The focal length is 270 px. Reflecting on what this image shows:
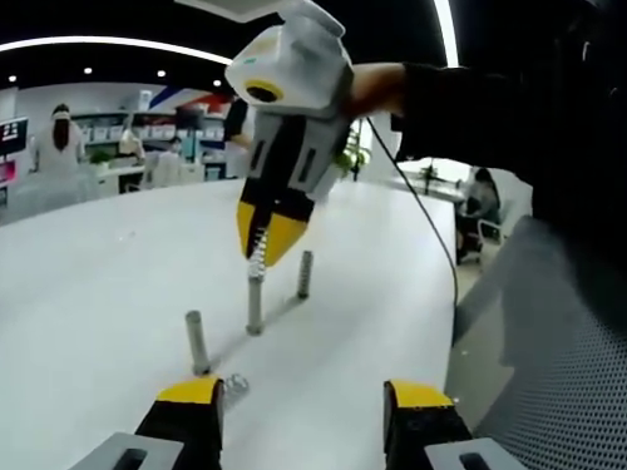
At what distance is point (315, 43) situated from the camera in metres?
0.136

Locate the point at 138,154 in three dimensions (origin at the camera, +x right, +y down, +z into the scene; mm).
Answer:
(-2365, -1148, 2940)

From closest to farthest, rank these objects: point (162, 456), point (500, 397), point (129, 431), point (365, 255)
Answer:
point (162, 456), point (129, 431), point (500, 397), point (365, 255)

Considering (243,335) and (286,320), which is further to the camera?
(286,320)

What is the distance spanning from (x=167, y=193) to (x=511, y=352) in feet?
3.780

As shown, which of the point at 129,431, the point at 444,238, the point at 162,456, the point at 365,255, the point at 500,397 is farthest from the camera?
the point at 444,238

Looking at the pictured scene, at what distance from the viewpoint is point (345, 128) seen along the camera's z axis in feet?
0.616

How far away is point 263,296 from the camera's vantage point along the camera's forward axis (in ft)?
1.035

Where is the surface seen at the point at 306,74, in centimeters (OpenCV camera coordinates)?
(-0.4, -10.2, 14.6)

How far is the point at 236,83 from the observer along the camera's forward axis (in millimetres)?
158

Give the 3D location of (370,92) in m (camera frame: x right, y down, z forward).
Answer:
(0.049, -0.125, 0.203)

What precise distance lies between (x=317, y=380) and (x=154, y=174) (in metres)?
2.799

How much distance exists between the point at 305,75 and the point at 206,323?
0.239 m

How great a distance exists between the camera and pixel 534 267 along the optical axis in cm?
20.3

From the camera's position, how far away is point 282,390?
0.180 m

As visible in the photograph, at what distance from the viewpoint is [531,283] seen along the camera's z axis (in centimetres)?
19.8

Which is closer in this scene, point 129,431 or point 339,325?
point 129,431

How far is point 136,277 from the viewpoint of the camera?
0.312m

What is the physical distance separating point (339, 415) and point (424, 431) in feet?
0.393

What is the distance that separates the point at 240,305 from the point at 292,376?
0.120 metres

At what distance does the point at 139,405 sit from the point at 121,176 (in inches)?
120.72

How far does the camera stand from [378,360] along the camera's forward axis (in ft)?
0.737

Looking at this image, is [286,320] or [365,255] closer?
[286,320]
